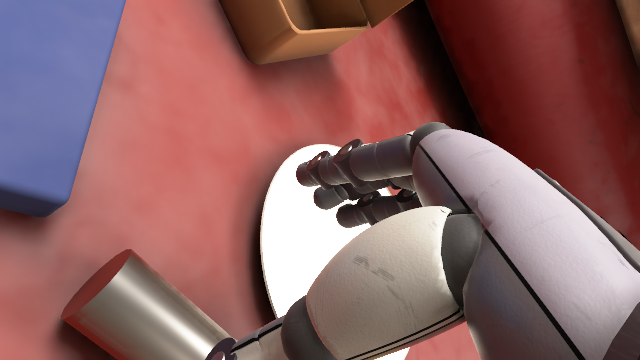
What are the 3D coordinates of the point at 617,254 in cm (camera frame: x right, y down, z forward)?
(4.6, 1.2, 6.4)

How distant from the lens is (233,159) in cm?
27.1

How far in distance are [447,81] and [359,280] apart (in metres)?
0.61

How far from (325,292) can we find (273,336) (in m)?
0.02

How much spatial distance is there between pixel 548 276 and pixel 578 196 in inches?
20.90

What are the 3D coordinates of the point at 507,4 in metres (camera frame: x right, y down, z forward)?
(0.210, -0.197, 0.466)

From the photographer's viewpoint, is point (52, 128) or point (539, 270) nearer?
point (539, 270)

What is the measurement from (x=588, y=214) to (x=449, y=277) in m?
0.03

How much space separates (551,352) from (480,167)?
0.04 metres

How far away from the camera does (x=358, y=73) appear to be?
1.419ft

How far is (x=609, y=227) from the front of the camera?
0.07 meters

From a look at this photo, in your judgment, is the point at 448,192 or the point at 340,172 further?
the point at 340,172

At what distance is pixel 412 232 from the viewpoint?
8.0 cm

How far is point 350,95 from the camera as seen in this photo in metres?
0.41

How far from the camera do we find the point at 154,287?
0.17 m

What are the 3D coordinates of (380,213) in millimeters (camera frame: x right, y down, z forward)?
(26, 14, 177)

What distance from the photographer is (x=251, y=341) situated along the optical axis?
10.2 centimetres

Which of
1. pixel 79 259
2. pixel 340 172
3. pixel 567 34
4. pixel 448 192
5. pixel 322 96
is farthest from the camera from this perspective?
pixel 567 34

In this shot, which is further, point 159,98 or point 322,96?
point 322,96

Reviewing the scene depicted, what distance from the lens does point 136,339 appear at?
0.16m

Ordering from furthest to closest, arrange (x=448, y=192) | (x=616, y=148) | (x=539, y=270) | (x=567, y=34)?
(x=616, y=148), (x=567, y=34), (x=448, y=192), (x=539, y=270)

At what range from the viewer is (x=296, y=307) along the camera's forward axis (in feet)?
0.32
